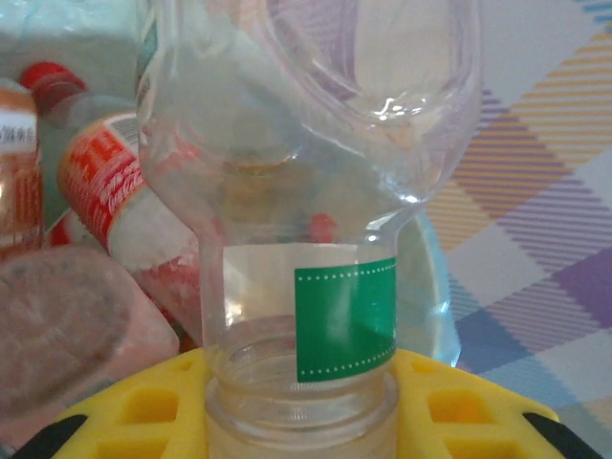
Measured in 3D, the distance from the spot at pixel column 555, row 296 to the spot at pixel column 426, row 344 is 35cm.
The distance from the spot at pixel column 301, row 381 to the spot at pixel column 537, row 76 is 39cm.
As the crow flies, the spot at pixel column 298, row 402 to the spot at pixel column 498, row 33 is 39cm.
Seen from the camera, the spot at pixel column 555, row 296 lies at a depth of 43cm.
